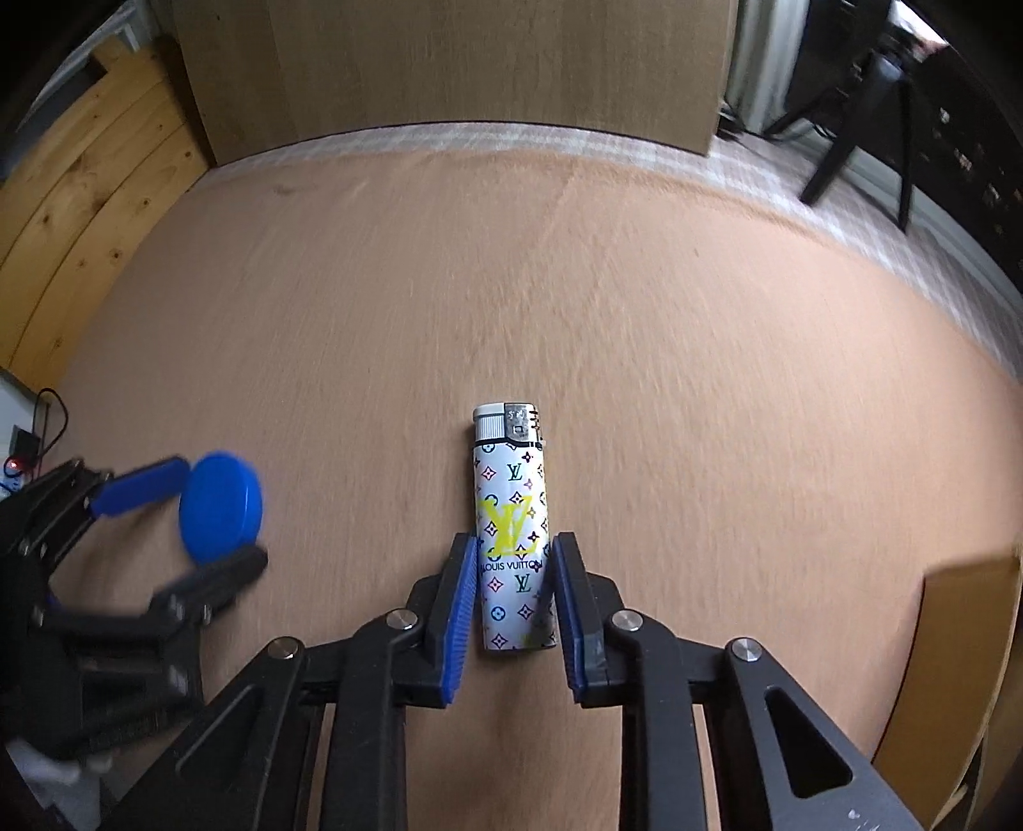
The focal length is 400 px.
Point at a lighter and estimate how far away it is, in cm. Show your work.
Position in the image: (513, 530)
Edge pixels: (475, 529), (548, 525)
Apparent size = sqrt((548 - 475)^2 + (529 - 525)^2) = 73 px
Actual size ≈ 2.3 cm
Depth = focal length * actual size / apparent size = 400 * 2.3 / 73 = 12.6 cm
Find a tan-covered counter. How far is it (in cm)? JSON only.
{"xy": [576, 287], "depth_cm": 16.3}
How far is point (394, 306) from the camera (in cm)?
16.9
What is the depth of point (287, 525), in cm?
13.9
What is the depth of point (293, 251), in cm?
19.7
